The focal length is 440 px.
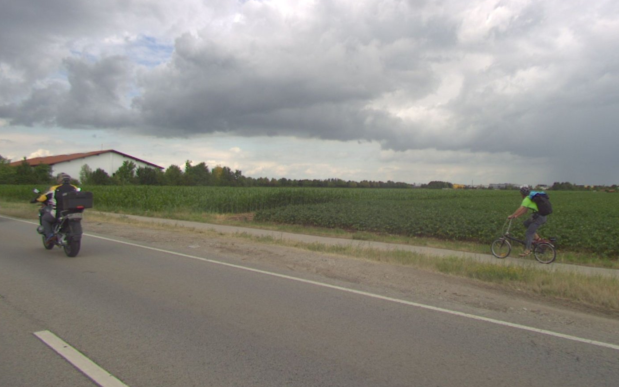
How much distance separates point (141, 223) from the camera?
17339 mm

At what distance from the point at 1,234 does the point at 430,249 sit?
41.3 feet

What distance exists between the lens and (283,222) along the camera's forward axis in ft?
62.6

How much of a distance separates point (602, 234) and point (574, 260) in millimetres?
2547

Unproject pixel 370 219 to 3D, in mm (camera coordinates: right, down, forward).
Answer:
(2336, 959, 16810)

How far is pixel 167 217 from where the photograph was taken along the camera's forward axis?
78.5ft

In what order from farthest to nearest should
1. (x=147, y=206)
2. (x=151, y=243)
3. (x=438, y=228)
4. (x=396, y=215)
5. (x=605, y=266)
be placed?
(x=147, y=206) > (x=396, y=215) > (x=438, y=228) > (x=151, y=243) > (x=605, y=266)

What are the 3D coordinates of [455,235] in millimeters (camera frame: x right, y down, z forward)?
(4571, 1283, 13686)

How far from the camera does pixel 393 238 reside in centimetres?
1448

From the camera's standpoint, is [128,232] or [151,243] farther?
[128,232]

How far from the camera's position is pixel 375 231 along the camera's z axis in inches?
628

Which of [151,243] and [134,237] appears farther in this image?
[134,237]

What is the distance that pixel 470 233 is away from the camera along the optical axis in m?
13.6

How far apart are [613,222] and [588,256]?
3265 millimetres

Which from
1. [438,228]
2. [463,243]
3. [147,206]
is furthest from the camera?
[147,206]

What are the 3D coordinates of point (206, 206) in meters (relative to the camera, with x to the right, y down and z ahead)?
(-6.07, 0.72, 26.62)

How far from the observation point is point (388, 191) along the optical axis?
43.1 metres

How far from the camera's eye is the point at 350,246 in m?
12.9

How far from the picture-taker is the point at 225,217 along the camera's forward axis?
24400mm

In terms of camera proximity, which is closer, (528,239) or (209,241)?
(528,239)

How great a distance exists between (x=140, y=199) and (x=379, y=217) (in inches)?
702

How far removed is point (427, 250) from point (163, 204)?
20.0 m

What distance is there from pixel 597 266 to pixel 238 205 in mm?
19966
